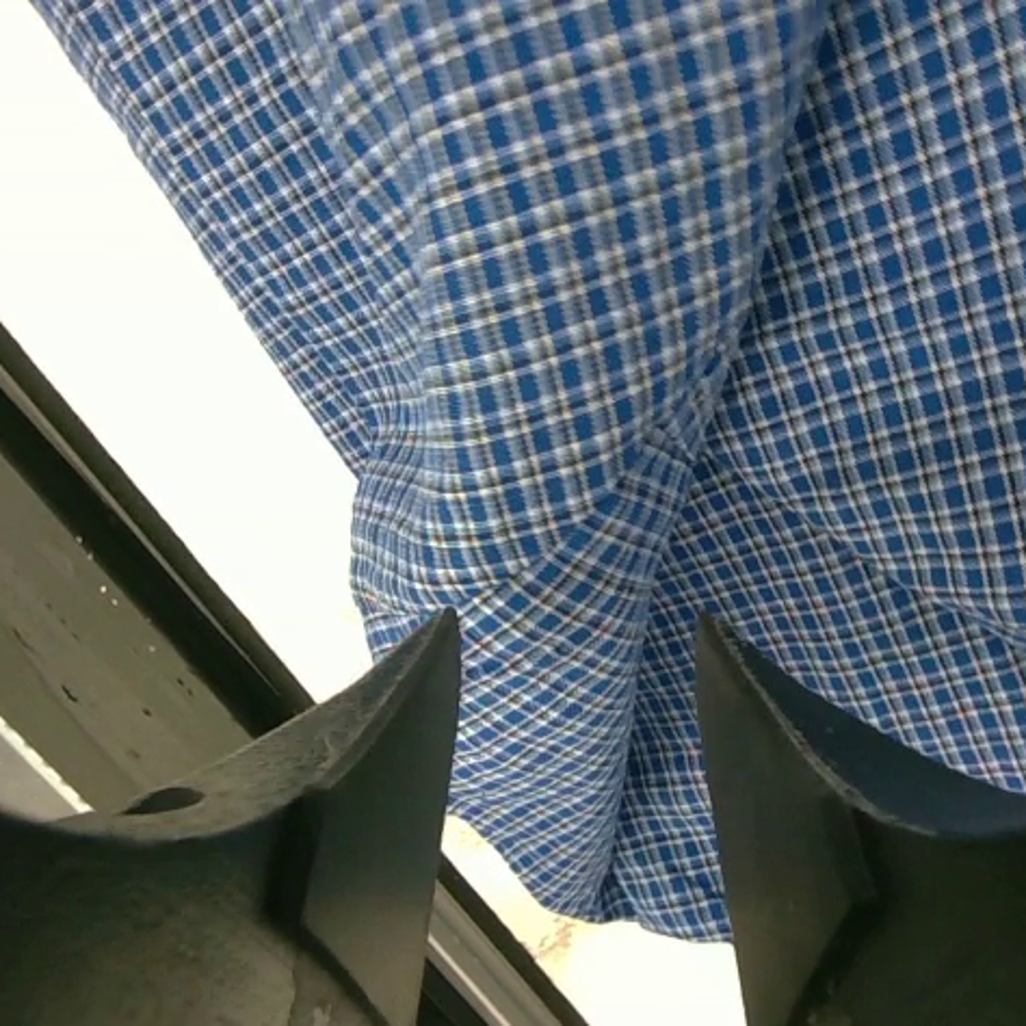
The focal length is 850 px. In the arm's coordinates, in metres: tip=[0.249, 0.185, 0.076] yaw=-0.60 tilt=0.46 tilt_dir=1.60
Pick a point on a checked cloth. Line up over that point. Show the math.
Checked cloth: pixel (765, 349)
Where the gripper would land: (602, 585)
Gap right in the image ≈ 0.024 m
Gap up in the image ≈ 0.039 m
Image right, in the arm's axes = (cos(yaw), sin(yaw)) = (cos(-0.60), sin(-0.60)) = (0.825, -0.565)
Image up, in the arm's axes = (-sin(yaw), cos(yaw)) = (0.565, 0.825)
Move = gap right × image right + gap up × image up = 0.024 × (0.825, -0.565) + 0.039 × (0.565, 0.825) = (0.042, 0.019) m
Goal = tip + move = (0.249, 0.185) + (0.042, 0.019) = (0.291, 0.204) m
Distance to move = √(0.042² + 0.019²) = 0.046 m
Lined up before moving (within 0.02 m)? 0.046 ≥ 0.02, so no
